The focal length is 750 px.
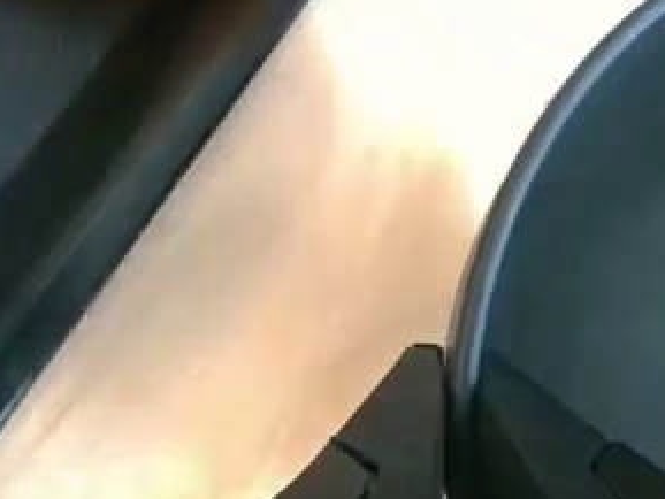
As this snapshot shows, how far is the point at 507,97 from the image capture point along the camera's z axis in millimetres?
198

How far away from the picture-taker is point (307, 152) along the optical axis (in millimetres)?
174

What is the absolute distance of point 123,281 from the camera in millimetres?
156

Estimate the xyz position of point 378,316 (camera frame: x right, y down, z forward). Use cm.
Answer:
(1.1, 1.6, 17.7)

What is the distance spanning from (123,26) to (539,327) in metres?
0.102

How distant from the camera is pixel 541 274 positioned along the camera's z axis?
12.5cm

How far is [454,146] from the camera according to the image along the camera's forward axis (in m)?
0.190

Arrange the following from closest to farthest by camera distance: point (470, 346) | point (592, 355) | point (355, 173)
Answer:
point (470, 346)
point (592, 355)
point (355, 173)

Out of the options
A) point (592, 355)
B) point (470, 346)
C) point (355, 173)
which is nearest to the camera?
point (470, 346)

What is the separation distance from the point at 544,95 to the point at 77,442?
0.477 feet

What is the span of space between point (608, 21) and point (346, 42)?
8.8 centimetres

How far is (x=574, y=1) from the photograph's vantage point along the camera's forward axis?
210 millimetres

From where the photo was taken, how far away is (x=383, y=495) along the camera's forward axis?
0.209 feet

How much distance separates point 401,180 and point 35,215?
83 mm

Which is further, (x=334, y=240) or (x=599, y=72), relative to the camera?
(x=334, y=240)

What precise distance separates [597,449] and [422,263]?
114mm

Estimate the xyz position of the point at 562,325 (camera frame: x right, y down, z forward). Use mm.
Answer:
(41, 13, 128)

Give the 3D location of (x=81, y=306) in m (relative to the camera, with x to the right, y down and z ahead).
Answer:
(-0.045, 0.010, 0.139)

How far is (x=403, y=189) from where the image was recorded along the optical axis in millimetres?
183

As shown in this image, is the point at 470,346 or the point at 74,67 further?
the point at 74,67

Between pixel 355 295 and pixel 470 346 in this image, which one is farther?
pixel 355 295

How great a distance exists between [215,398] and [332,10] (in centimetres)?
9.4

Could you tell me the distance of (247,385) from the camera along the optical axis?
16.4 cm
